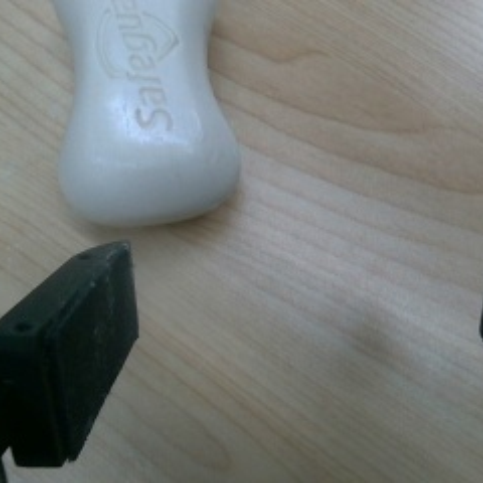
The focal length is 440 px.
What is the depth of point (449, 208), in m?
0.146
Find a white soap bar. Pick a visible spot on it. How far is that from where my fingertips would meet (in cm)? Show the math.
Where the fingertips would meet: pixel (309, 266), depth ~ 11.2 cm
White soap bar: pixel (147, 111), depth ~ 11.6 cm
Ahead = object depth - fingertip depth = 11.6 - 11.2 = 0.4 cm
Right of the fingertips ~ -4.3 cm
Down from the fingertips ~ -4.1 cm
Distance = sqrt(ahead**2 + right**2 + down**2) = sqrt(0.4**2 + (-4.3)**2 + (-4.1)**2) = 6.0 cm
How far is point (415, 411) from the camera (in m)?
0.129
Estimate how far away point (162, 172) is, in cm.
11.6
